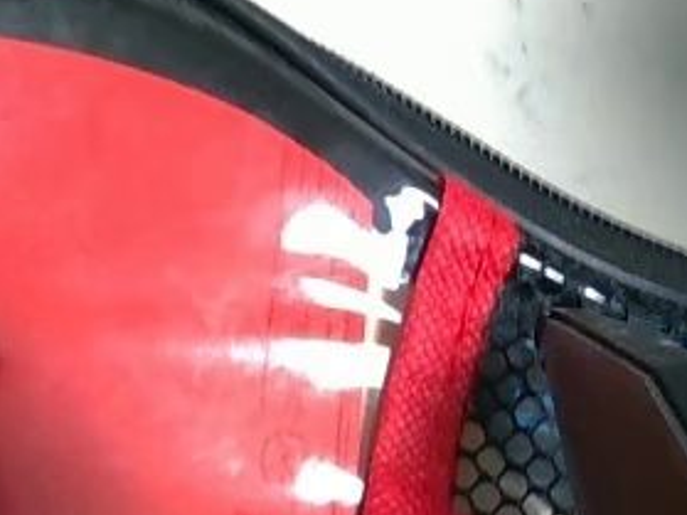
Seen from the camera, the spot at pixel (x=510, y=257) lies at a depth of 144 mm.
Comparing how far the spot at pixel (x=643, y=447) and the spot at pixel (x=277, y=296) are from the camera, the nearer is the spot at pixel (x=643, y=447).
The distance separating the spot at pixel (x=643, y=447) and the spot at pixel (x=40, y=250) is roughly 82 mm.
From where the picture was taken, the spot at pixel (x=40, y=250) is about 134 mm away.
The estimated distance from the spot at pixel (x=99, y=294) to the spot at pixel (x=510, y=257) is 58 mm.
